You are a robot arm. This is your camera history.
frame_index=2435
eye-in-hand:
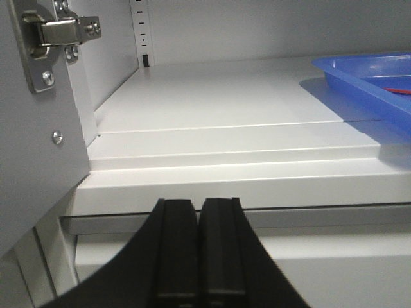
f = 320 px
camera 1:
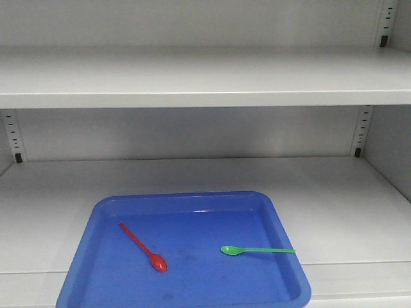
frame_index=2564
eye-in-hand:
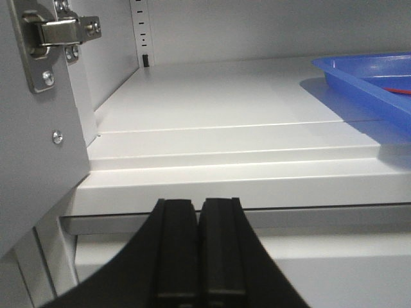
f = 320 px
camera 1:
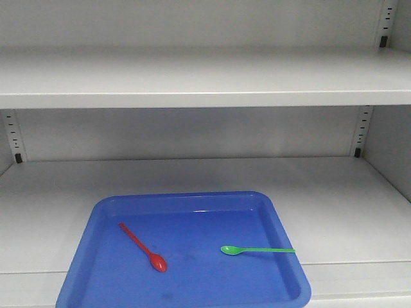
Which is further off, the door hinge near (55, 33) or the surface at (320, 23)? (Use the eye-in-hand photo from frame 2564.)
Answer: The surface at (320, 23) is more distant.
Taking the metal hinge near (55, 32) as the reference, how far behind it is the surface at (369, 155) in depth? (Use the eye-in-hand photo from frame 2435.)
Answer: Roughly 5.0 cm farther from the camera.
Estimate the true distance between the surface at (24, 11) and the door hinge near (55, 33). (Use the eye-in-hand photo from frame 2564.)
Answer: It's about 1.8 cm.
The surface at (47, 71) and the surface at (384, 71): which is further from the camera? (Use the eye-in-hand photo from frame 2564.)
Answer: I think the surface at (384, 71).
